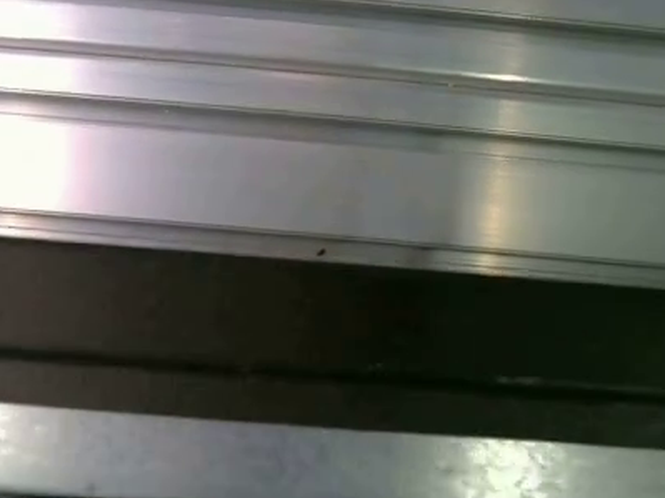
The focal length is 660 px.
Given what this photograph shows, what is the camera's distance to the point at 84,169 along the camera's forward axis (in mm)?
212

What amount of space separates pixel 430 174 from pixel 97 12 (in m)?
0.117

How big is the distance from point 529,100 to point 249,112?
90mm

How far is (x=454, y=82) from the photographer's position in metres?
0.219

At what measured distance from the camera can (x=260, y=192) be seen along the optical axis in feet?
0.708

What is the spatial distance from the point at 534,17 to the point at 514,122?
0.032 m

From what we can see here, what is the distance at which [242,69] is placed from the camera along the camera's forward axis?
0.212m

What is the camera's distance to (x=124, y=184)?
0.700 feet

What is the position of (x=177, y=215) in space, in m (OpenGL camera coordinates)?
(-0.051, 0.011, -0.216)

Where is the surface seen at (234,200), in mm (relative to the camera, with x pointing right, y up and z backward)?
(-32, 16, -216)

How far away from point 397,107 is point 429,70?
15 mm

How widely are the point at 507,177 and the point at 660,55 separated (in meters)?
0.061

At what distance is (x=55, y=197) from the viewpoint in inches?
8.32

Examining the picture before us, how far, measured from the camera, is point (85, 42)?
206 millimetres

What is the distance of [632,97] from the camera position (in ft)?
0.736

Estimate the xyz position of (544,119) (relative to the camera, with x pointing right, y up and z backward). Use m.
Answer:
(0.067, 0.041, -0.222)

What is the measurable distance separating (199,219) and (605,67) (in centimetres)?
13.8

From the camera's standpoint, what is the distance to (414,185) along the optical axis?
218 mm
